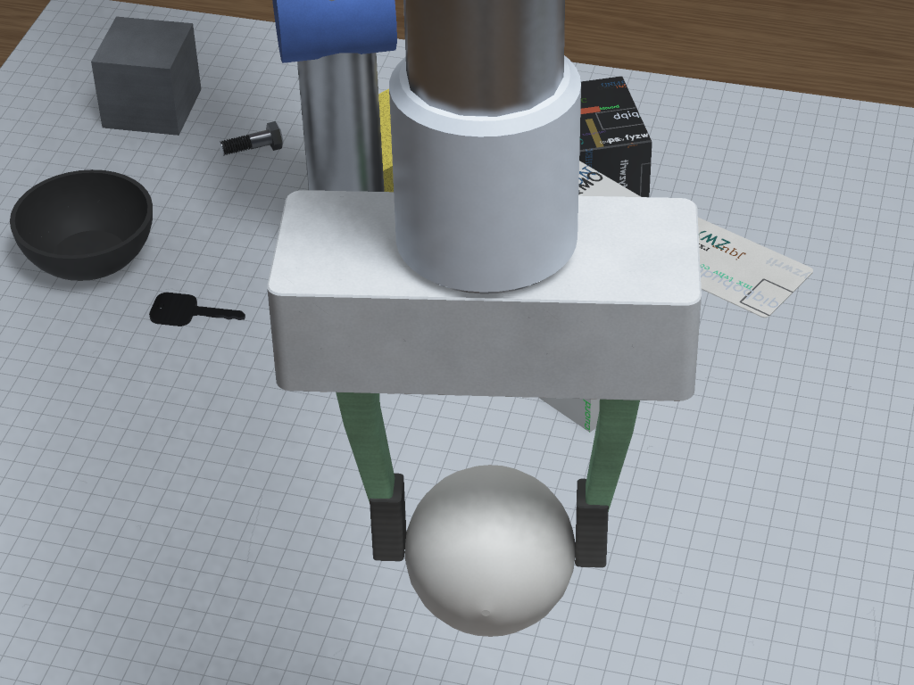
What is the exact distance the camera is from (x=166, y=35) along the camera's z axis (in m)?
1.329

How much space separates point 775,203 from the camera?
1.270m

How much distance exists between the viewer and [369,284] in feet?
1.964

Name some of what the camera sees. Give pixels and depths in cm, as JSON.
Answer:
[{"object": "bowl", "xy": [82, 223], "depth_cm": 126.0}, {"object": "bolt", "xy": [254, 140], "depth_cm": 131.2}]

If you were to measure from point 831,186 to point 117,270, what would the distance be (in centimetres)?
43.7

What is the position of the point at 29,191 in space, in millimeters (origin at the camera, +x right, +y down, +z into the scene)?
(-255, -90, 1239)

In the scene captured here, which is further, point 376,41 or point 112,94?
point 112,94

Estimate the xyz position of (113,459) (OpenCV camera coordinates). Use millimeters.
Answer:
(-185, 63, 1120)

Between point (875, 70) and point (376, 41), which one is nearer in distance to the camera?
point (376, 41)

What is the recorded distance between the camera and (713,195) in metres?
1.278

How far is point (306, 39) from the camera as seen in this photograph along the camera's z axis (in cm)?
109.1

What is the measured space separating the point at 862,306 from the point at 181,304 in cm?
39.3

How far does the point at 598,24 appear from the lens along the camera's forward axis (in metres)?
2.886

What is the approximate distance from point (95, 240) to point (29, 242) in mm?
41

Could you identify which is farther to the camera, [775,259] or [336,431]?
[775,259]

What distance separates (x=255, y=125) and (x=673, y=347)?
0.780 m

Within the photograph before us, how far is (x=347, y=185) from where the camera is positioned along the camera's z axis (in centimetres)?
116.7

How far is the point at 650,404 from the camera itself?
114.3cm
